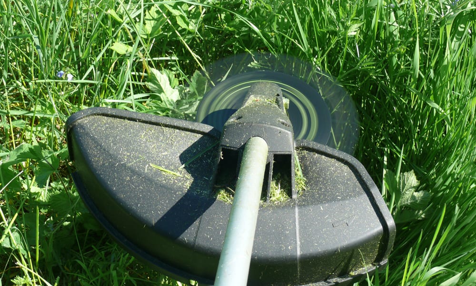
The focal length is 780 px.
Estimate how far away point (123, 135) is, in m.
1.015
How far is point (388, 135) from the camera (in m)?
1.225
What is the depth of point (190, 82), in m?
1.291
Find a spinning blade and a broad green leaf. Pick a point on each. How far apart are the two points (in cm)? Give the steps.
Spinning blade: pixel (296, 86), depth: about 115.8 cm
Broad green leaf: pixel (162, 86), depth: about 125.5 cm
Difference in the image plane: about 21.0 cm
Depth difference = 125.5 - 115.8 = 9.7 cm
Straight-line distance = sqrt(difference in the image plane^2 + depth difference^2) = sqrt(21.0^2 + 9.7^2) = 23.1 cm
